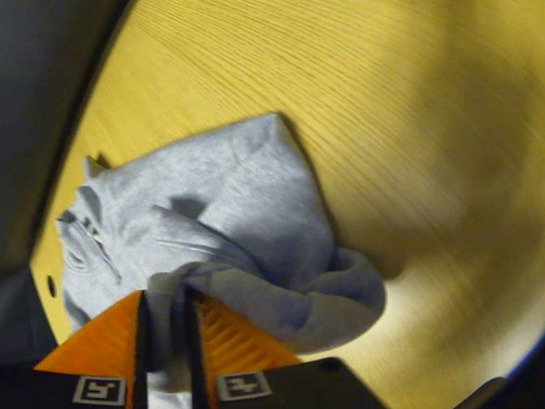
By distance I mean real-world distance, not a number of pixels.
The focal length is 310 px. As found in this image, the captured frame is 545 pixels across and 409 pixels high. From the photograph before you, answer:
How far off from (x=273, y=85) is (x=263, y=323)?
177mm

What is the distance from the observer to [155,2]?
25.6 centimetres

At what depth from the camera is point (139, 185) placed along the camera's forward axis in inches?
9.50

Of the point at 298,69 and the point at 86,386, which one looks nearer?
the point at 86,386

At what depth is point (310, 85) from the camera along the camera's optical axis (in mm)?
191

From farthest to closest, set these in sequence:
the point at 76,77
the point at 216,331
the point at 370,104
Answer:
the point at 76,77 → the point at 370,104 → the point at 216,331

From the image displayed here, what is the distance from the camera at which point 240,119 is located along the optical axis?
0.223 metres

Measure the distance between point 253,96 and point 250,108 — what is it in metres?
0.011

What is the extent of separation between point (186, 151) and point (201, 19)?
0.153m

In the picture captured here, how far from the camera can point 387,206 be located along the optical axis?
175 millimetres

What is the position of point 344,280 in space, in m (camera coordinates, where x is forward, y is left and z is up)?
(0.148, -0.040, -0.044)

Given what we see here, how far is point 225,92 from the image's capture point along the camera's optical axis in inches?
8.95

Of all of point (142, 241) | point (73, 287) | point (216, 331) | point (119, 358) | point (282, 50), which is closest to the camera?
point (119, 358)

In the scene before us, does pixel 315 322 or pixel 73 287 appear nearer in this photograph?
pixel 315 322

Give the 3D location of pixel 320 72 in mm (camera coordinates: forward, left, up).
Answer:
(185, -40, 97)

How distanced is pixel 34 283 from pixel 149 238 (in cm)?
53.7

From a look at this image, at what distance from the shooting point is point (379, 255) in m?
0.178

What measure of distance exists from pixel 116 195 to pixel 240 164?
0.144 meters

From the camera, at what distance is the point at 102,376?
62 mm

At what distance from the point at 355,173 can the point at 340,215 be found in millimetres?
31

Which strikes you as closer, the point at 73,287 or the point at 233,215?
the point at 233,215

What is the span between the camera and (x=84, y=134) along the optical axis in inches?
13.77

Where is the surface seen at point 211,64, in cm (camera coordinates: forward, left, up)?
(23.0, 4.6, 13.7)
